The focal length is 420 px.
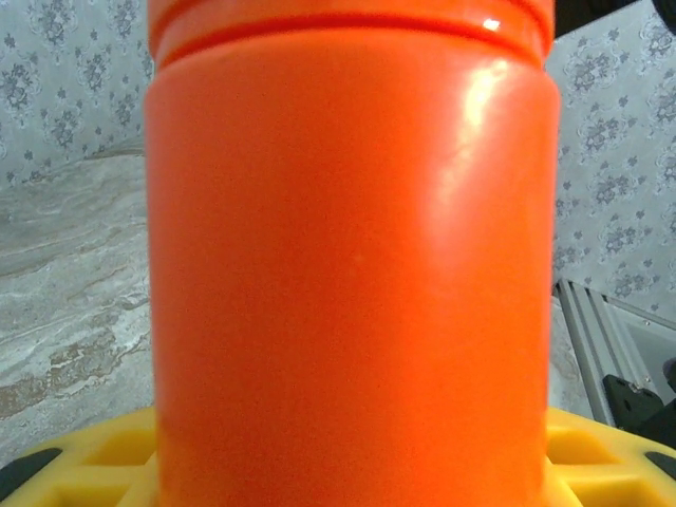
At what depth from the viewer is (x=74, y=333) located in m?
0.348

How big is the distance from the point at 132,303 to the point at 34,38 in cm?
32.5

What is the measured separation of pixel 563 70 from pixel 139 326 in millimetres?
596

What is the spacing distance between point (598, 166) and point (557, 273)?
7.37 inches

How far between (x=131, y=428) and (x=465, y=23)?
0.253 ft

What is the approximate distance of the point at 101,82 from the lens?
569 mm

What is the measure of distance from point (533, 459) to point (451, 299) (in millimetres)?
28

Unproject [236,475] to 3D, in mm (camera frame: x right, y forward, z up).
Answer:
(-13, 49, -27)

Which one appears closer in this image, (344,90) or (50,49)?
(344,90)

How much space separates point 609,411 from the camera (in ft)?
1.553

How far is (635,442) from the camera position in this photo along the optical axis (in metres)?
0.064

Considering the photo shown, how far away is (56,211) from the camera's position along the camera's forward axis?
1.507 feet

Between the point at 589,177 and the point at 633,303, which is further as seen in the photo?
the point at 633,303

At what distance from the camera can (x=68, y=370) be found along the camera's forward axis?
0.322 meters

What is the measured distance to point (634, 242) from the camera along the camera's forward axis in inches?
24.90

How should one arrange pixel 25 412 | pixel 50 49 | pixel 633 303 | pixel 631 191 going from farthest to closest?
pixel 633 303
pixel 631 191
pixel 50 49
pixel 25 412

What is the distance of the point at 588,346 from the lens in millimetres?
558

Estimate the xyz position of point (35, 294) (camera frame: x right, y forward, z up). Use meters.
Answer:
(-0.276, 0.367, -0.036)

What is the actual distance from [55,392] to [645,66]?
0.723 m

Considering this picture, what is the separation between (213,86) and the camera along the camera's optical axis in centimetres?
4.6

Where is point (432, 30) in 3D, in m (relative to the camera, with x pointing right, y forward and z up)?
(0.010, 0.045, 0.025)

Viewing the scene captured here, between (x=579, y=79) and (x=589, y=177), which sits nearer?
(x=579, y=79)

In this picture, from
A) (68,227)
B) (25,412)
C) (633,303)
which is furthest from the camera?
(633,303)
